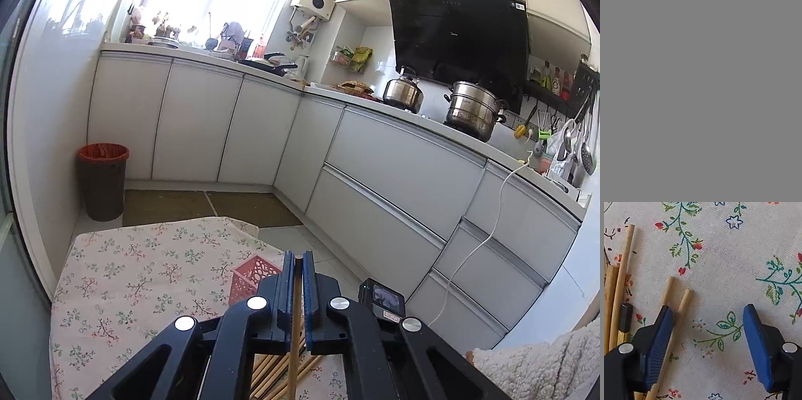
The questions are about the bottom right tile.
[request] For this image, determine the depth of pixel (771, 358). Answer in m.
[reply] 0.074 m, roughly.
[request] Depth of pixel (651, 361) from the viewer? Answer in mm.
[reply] Roughly 78 mm from the viewpoint.
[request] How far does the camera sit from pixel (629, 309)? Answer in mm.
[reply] Somewhere near 132 mm.
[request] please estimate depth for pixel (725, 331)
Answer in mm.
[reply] About 126 mm from the camera.
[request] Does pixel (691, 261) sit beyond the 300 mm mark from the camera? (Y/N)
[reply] N
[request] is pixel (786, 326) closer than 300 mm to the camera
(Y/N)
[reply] Y
